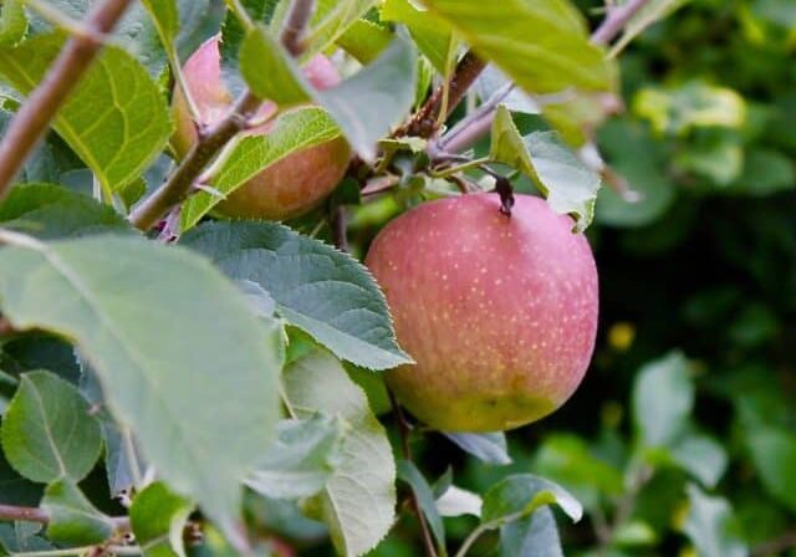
[request] Would you mind estimating how wide the apple @ column 488, row 311 is in cm?
[reply] 7.4
[request] In this picture, how far from the camera is the apple @ column 488, row 311 in cm?
[reply] 71.5
[request] Looking at this picture, how long is the green leaf @ column 309, row 286 in cm?
[reply] 8.2
